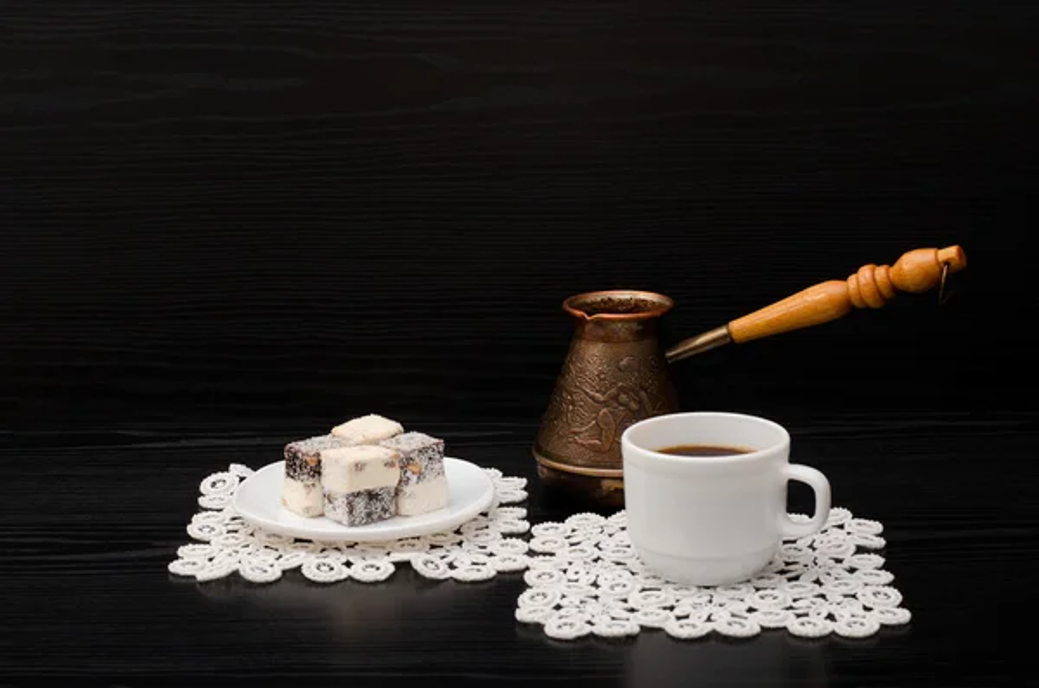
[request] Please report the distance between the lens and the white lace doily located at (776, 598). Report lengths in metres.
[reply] About 1.33 m
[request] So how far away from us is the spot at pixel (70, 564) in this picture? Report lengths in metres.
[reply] About 1.41 m
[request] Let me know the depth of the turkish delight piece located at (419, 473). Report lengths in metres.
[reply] About 1.42 m
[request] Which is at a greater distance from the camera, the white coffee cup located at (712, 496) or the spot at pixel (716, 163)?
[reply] The spot at pixel (716, 163)
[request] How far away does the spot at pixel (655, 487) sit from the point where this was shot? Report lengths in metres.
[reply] About 1.33 m
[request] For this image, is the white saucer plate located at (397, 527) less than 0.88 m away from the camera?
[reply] No
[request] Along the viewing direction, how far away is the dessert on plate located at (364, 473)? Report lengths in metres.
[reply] About 1.41 m
